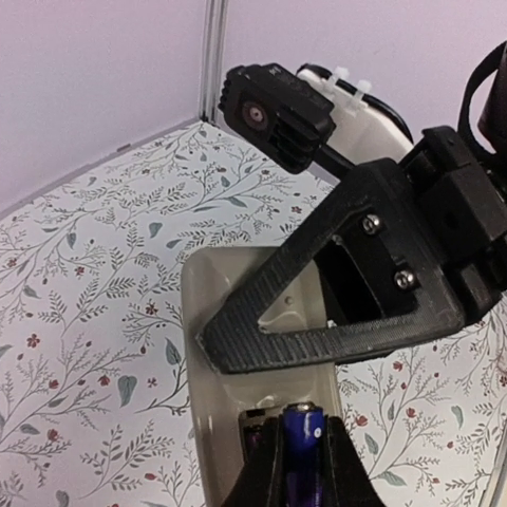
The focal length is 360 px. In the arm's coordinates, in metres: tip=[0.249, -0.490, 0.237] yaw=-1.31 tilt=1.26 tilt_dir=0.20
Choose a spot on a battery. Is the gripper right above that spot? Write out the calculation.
Battery: pixel (301, 417)
Where the gripper would land: (303, 434)
Error right in the picture ≈ -0.003 m
Error up in the picture ≈ 0.001 m
Picture right, in the arm's axes = (cos(yaw), sin(yaw)) = (cos(-1.31), sin(-1.31)) = (0.258, -0.966)
Picture up, in the arm's axes = (-sin(yaw), cos(yaw)) = (0.966, 0.258)
Move = error right · picture right + error up · picture up = -0.003 · (0.258, -0.966) + 0.001 · (0.966, 0.258) = (0.000, 0.003) m
New position = tip + move = (0.249, -0.490) + (0.000, 0.003) = (0.249, -0.487) m
Distance to move = √(0.000² + 0.003²) = 0.003 m
Lined up (within 0.02 m)? 0.003 < 0.02, so yes
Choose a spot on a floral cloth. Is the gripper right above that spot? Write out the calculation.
Floral cloth: pixel (78, 404)
Where the gripper would land: (303, 434)
Error right in the picture ≈ -0.170 m
Error up in the picture ≈ 0.067 m
Picture right, in the arm's axes = (cos(yaw), sin(yaw)) = (cos(-1.31), sin(-1.31)) = (0.258, -0.966)
Picture up, in the arm's axes = (-sin(yaw), cos(yaw)) = (0.966, 0.258)
Move = error right · picture right + error up · picture up = -0.170 · (0.258, -0.966) + 0.067 · (0.966, 0.258) = (0.021, 0.182) m
New position = tip + move = (0.249, -0.490) + (0.021, 0.182) = (0.270, -0.308) m
Distance to move = √(0.021² + 0.182²) = 0.183 m
Lined up (within 0.02 m)? 0.183 ≥ 0.02, so no
